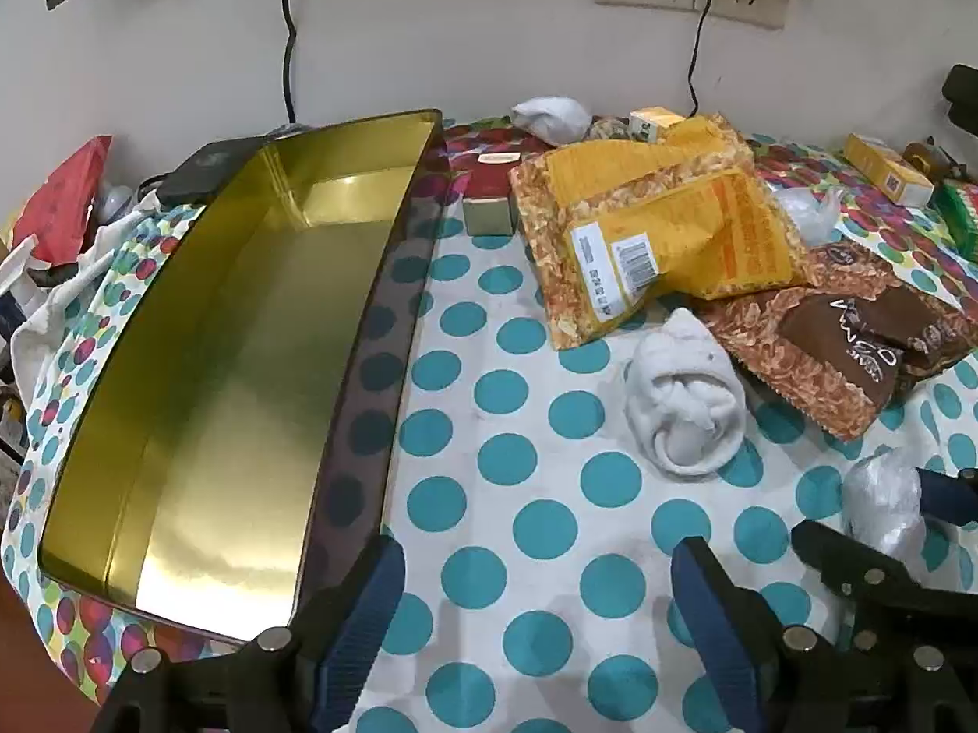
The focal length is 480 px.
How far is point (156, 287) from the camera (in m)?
0.202
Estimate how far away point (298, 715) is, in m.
0.059
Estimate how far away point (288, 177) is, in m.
0.311
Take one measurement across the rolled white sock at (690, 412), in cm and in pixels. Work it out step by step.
Physical size ≈ 6.1 cm
Endpoints: (643, 336), (723, 465)
Size in the image = sqrt((723 - 643)^2 + (465 - 336)^2) = 152 px
